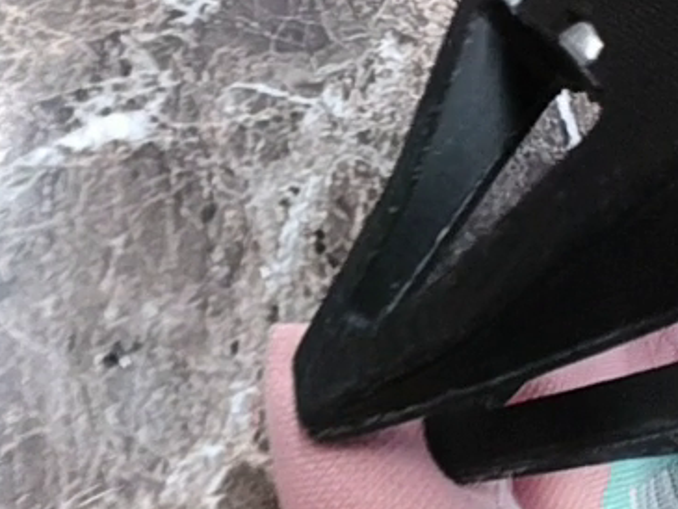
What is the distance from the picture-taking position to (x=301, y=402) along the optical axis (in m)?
0.090

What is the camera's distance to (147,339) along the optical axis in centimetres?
11.1

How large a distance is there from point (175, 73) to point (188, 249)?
1.60 inches

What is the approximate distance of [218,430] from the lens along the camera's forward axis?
0.110 meters

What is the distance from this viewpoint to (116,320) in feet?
0.362

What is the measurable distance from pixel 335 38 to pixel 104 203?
7.1cm

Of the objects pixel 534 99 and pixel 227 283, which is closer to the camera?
pixel 534 99

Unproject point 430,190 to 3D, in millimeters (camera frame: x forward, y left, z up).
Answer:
(87, -13, 9)

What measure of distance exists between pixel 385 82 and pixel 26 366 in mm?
104

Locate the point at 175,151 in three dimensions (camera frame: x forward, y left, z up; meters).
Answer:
(0.126, 0.034, 0.021)

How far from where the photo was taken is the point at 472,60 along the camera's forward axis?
8.2 cm

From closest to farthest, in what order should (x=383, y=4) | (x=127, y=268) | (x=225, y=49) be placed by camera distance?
(x=127, y=268), (x=225, y=49), (x=383, y=4)

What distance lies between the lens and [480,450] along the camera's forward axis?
0.097m

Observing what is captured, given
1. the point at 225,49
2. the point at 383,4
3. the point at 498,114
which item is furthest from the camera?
the point at 383,4

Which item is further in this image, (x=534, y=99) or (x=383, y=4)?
(x=383, y=4)

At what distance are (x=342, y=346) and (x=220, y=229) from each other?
48 millimetres

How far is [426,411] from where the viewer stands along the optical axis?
0.078 meters

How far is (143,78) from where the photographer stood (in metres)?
0.129

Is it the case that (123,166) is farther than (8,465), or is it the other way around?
(123,166)

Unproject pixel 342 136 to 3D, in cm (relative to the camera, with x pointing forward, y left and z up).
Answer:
(14.3, -0.1, 2.7)

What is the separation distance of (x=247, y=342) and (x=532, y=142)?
96 millimetres

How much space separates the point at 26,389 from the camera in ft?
0.328

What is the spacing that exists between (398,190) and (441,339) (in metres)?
0.028
